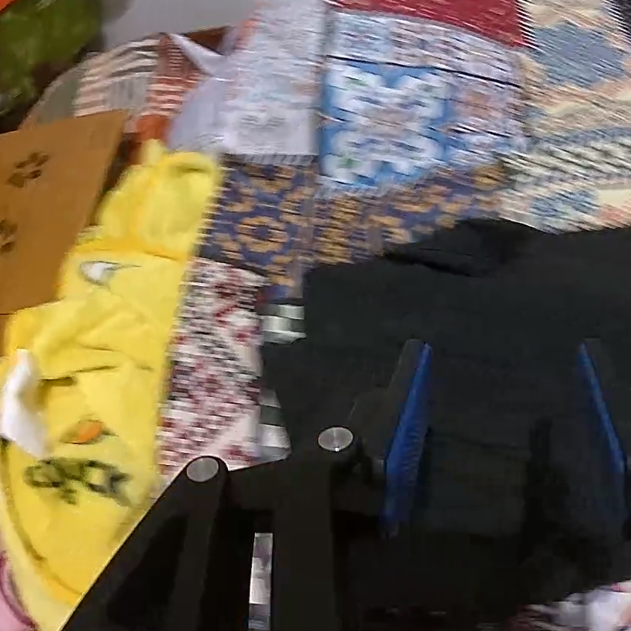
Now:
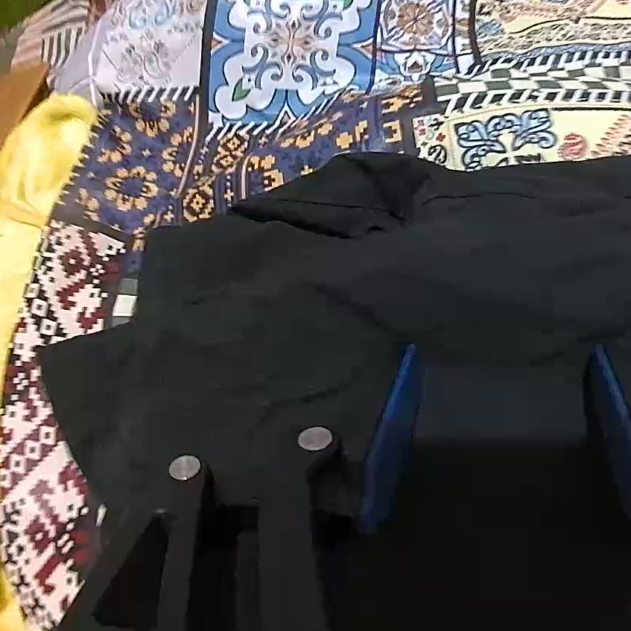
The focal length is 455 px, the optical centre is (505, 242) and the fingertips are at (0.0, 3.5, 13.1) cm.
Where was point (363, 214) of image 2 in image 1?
[479, 260]
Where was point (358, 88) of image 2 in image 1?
[444, 163]
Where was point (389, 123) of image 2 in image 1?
[482, 196]
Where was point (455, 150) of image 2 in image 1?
[532, 216]
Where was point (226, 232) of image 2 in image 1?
[378, 272]
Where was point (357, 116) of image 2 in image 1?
[457, 190]
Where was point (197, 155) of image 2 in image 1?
[316, 210]
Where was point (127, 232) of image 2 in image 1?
[263, 268]
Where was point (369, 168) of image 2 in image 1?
[478, 228]
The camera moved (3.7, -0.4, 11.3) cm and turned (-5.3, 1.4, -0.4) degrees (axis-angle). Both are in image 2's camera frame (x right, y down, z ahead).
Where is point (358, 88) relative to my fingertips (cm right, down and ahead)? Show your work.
In image 1: (444, 163)
Lens distortion: too large to triangulate
Depth by eye ≈ 31.2 cm
Right of the camera ≈ -10.9 cm
Down from the camera ≈ -11.4 cm
Offset = (right, down, depth) − fingertips = (-10.9, -11.4, 31.2) − (0.0, 3.5, 13.1) = (-10.9, -14.9, 18.1) cm
If I closed now, would that point be between the fingertips? no
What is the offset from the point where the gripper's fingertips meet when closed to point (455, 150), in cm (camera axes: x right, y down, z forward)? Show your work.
In image 1: (532, 216)
Lens distortion: small
Without the rotation = (532, 216) rotated by (5.3, -1.4, 0.4) degrees = (521, 174)
Parallax in x = 521 − 455 = 66 px
Pixels from centre = 521 − 505 = 16 px
Depth = (focal length × move right − pixels from centre × move ahead) / parallax = (455 × 3.7 − 16 × 11.3) / 66 = (1683.5 − 180.8) / 66 = 1502.7 / 66 = 22.8 cm
Right of the camera ≈ -2.6 cm
Down from the camera ≈ -4.7 cm
Offset = (right, down, depth) − fingertips = (-2.6, -4.7, 22.8) − (0.0, 3.5, 13.1) = (-2.6, -8.2, 9.7) cm
If I closed now, would that point be between the fingertips? no
